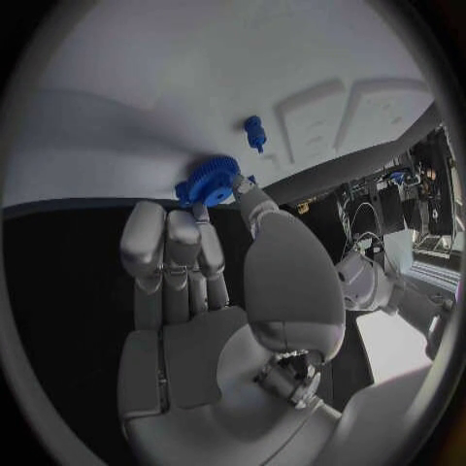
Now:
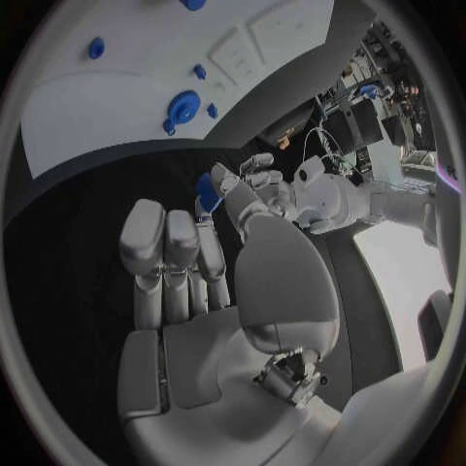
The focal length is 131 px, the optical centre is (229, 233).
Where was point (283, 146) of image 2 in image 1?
[302, 210]
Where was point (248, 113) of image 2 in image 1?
[286, 188]
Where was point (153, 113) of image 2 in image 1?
[162, 169]
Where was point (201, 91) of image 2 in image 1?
[245, 159]
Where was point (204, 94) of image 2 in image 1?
[246, 166]
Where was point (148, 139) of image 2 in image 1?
[152, 196]
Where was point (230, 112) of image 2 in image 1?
[269, 185]
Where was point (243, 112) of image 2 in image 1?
[282, 187]
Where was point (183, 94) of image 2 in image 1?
[218, 158]
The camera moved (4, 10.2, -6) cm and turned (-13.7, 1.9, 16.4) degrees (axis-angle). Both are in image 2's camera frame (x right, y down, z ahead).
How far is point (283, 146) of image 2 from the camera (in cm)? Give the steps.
Same point in image 1: (302, 210)
Lens distortion: too large to triangulate
Depth by eye ≈ 173.6 cm
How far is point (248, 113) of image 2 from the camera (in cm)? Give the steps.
Same point in image 1: (286, 188)
Lens distortion: too large to triangulate
Depth by eye ≈ 35.5 cm
